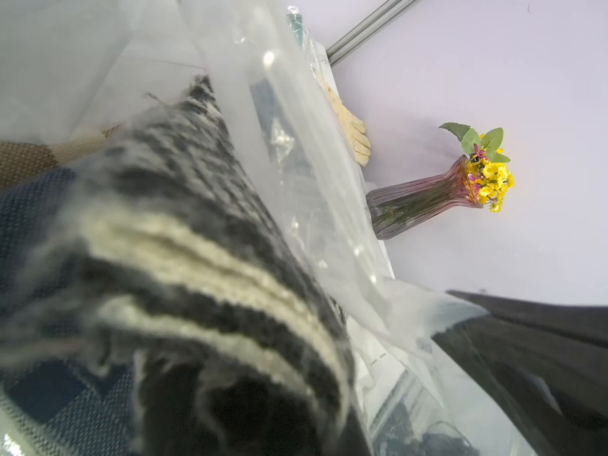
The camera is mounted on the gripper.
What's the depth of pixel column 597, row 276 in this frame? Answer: 0.516 m
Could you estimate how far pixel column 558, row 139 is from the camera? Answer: 0.533 m
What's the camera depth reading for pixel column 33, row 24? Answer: 0.264 m
